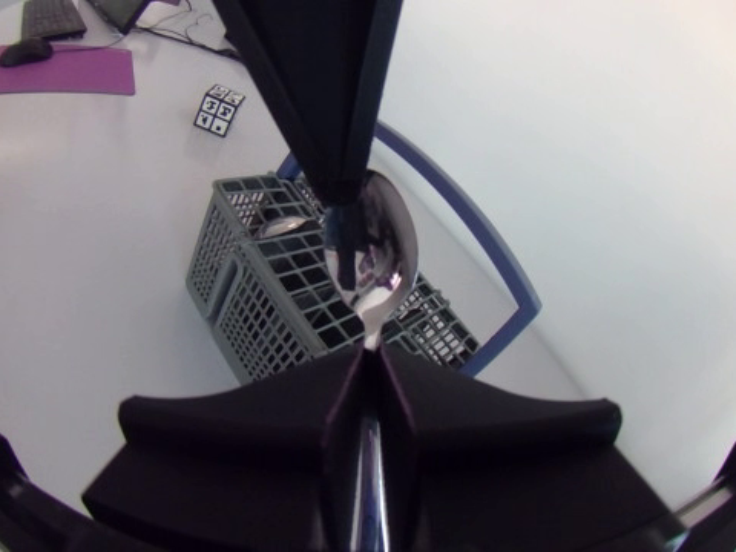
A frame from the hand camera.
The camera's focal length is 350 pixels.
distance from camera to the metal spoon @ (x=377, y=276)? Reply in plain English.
Around 9.9 cm.
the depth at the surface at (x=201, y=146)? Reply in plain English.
I'd say 45.5 cm.
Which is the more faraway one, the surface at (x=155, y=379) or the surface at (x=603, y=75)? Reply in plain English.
Farther: the surface at (x=603, y=75)
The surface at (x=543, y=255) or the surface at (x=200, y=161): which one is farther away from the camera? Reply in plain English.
Farther: the surface at (x=543, y=255)
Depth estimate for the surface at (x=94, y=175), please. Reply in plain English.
Estimated at 30.0 cm.
